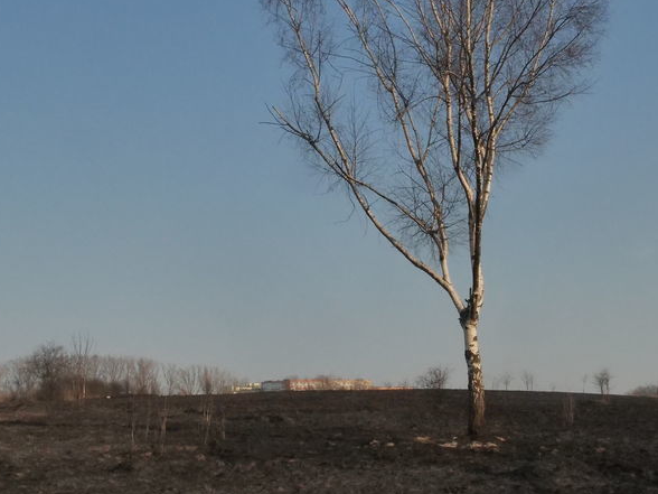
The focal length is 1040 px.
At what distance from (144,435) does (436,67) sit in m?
6.82

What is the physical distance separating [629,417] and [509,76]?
6.22 m

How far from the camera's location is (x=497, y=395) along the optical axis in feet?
73.5

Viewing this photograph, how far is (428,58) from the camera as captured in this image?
50.7 ft

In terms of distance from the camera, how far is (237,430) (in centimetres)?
1585

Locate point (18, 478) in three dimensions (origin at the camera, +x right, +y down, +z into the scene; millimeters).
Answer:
(-3604, 2699, 12287)

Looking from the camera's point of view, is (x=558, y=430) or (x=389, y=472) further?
(x=558, y=430)

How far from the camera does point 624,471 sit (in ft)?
40.9

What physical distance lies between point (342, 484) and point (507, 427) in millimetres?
4791

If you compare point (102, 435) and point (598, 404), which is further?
point (598, 404)

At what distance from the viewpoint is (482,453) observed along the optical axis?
13.6m

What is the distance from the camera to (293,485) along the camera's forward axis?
38.9 feet

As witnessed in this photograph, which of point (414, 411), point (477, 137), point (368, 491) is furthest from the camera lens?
point (414, 411)

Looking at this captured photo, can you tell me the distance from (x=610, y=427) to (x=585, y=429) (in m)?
0.51

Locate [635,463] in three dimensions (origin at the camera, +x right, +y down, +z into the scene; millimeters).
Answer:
(3853, 2718, 12885)

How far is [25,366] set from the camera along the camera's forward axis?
30.9 metres

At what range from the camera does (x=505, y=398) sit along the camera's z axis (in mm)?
21524

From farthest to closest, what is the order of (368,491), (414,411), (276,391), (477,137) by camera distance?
(276,391) → (414,411) → (477,137) → (368,491)

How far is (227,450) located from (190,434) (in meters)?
1.69

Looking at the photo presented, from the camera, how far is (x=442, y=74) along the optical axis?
15294 millimetres

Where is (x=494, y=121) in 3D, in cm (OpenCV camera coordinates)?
(240, -181, 1503)

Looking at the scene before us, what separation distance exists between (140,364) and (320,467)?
62.1ft

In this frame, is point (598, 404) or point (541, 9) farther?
point (598, 404)
